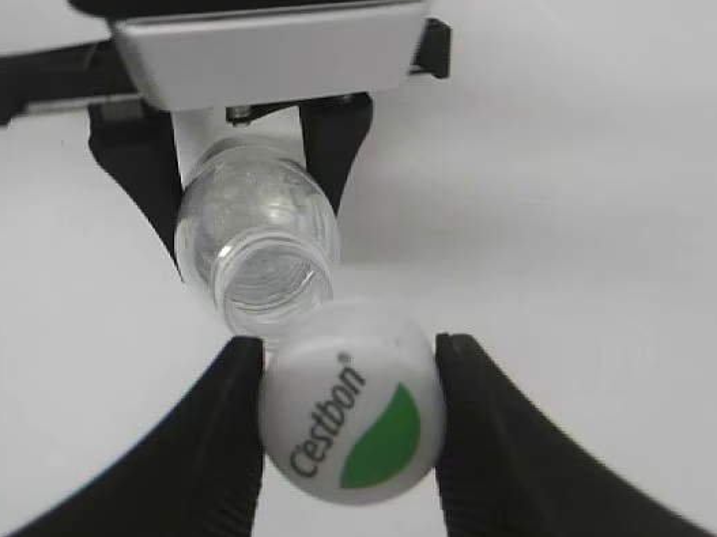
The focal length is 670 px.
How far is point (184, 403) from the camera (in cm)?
9.3
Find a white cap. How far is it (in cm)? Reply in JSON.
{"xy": [351, 413], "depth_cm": 10.5}
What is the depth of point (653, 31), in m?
0.361
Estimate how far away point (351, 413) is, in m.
0.105
